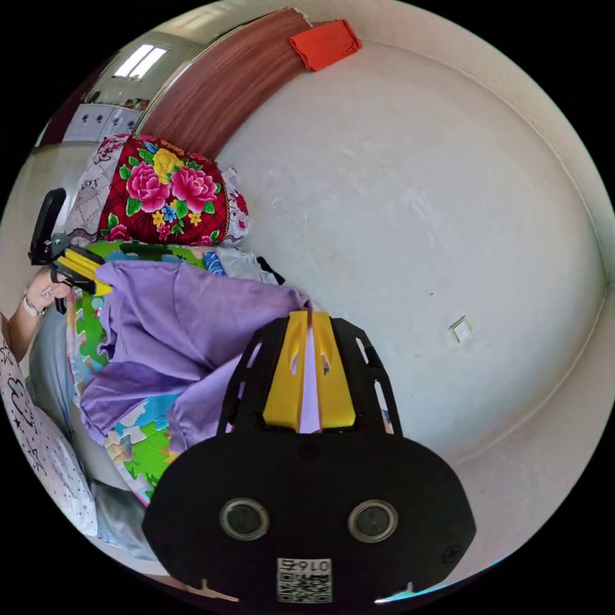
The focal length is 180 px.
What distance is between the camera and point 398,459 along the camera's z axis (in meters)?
0.04

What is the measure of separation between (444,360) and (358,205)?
1059mm

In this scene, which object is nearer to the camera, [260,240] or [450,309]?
[450,309]

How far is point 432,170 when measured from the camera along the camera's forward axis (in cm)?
69.2

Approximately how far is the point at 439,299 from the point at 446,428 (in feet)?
3.23

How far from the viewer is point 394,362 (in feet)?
3.33

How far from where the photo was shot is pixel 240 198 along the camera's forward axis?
1.08 m

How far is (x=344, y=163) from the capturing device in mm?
882

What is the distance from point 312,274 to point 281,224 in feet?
1.36

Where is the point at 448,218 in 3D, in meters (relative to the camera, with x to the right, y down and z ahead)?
(0.767, -0.516, 0.736)

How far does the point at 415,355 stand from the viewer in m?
0.96

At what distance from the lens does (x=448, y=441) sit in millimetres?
948

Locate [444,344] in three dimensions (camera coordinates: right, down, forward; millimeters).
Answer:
(800, 190, 879)

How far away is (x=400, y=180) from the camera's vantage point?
0.79 m

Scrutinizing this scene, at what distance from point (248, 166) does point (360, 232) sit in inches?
41.98

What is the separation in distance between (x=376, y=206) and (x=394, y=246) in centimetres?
25.6

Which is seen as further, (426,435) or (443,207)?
(426,435)

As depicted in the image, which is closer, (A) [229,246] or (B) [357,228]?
(B) [357,228]

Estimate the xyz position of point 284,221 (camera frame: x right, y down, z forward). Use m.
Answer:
(-0.162, -0.612, 1.116)

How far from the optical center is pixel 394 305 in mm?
956

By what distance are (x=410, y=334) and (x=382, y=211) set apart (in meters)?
0.72
